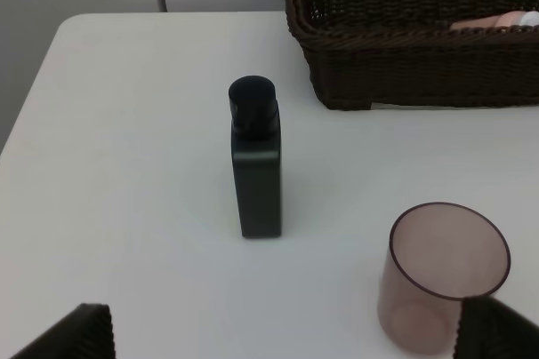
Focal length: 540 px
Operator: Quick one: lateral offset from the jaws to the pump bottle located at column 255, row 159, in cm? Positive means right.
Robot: -1.2
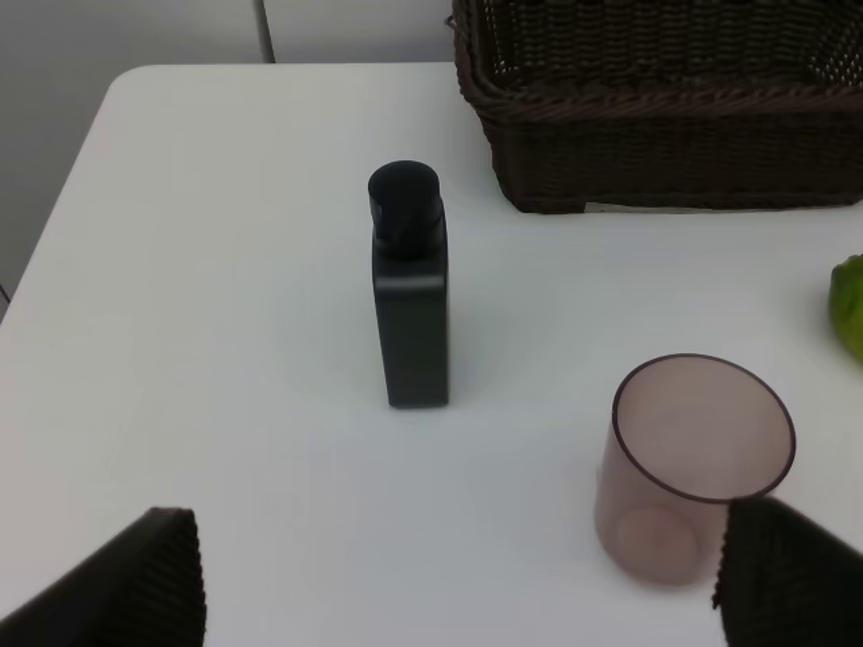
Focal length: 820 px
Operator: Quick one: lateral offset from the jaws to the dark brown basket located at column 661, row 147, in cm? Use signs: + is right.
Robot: 12.8
